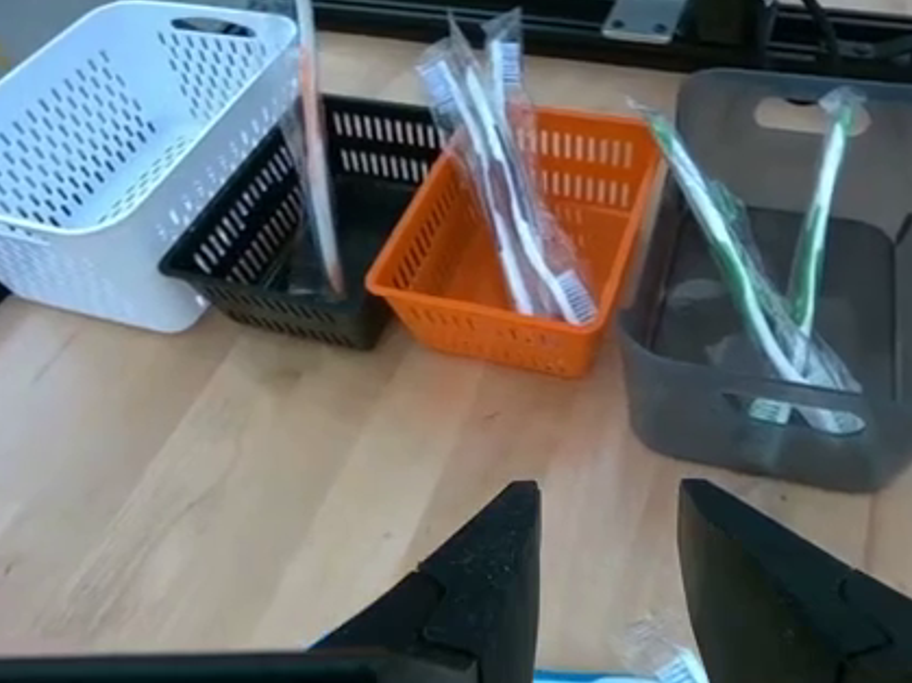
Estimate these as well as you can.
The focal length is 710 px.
**Question:** Were the grey bin @ <795, 266> exchanged with an item placed at the very middle of the picture, in which direction, right or left, would the item be carried?
**Answer:** Right.

**Question:** If this image were split down the middle into two tiles, which tile would hold the part of the grey bin @ <795, 266>, right or left?
**Answer:** Right.

